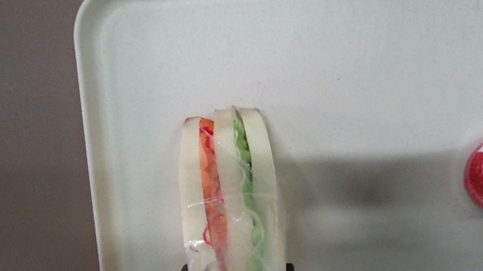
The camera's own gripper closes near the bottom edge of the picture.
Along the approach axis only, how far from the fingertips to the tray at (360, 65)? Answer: 0.035 m
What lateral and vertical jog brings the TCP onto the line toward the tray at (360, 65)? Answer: 0.072 m right, 0.107 m up
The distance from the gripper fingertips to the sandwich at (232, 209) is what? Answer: 0.044 m
